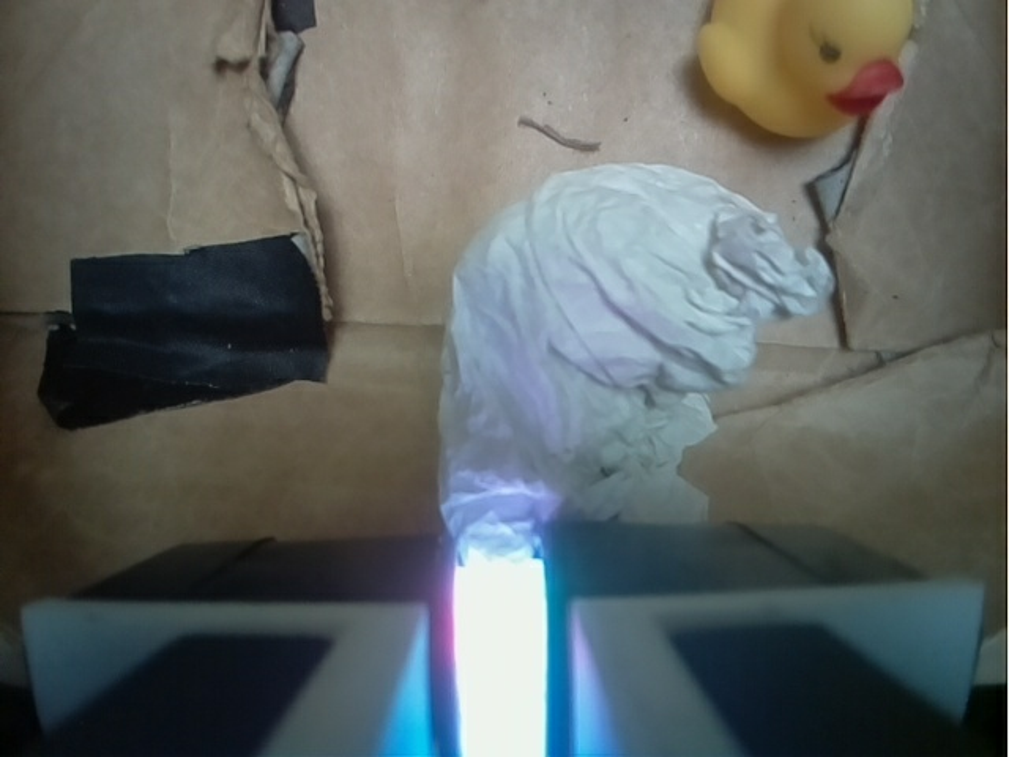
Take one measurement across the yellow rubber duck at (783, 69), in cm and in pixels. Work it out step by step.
Actual size ≈ 2.9 cm
Edge pixels: (702, 69), (899, 69)
Apparent size = 899 − 702 = 197 px
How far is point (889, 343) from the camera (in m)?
0.10
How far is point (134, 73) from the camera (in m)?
0.08
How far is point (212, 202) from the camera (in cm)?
8.8
